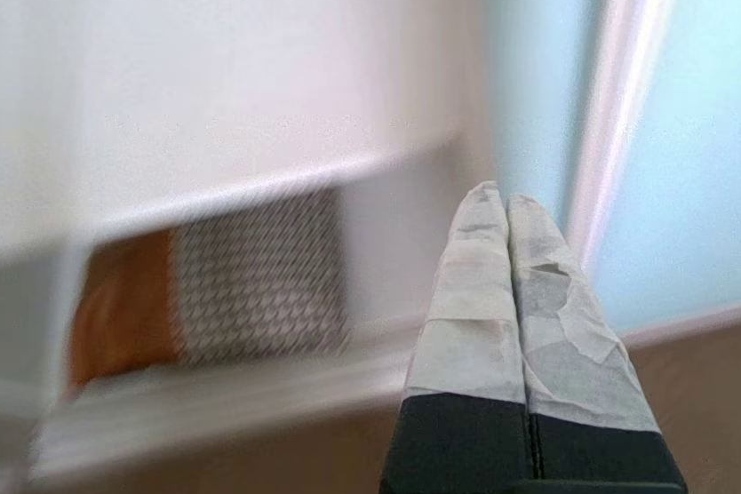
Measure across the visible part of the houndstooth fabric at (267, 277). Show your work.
Actual span ≈ 23.9 cm
Edge pixels: (174, 287), (342, 269)
Apparent span = √((342 − 174)² + (287 − 269)²) = 169 px
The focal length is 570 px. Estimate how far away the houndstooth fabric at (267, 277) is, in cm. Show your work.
Depth = focal length × actual span ÷ apparent span = 570 × 23.9 ÷ 169 = 80.6 cm
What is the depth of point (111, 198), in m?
0.507
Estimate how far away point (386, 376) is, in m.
0.870
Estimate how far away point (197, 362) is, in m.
0.814
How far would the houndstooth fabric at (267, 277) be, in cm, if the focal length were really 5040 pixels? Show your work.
Depth = focal length × actual span ÷ apparent span = 5040 × 23.9 ÷ 169 = 712.8 cm
